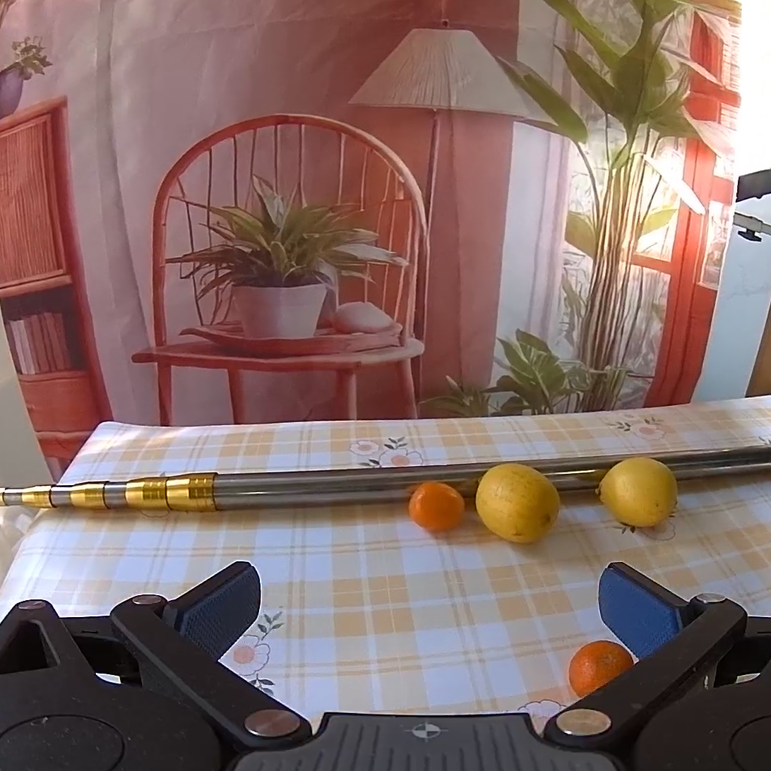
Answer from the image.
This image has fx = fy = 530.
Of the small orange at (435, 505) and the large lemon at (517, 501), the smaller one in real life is the small orange.
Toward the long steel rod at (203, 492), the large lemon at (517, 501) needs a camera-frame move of 232 mm left, 2 mm up and 27 mm forward.
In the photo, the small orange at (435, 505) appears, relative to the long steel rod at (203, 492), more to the right.
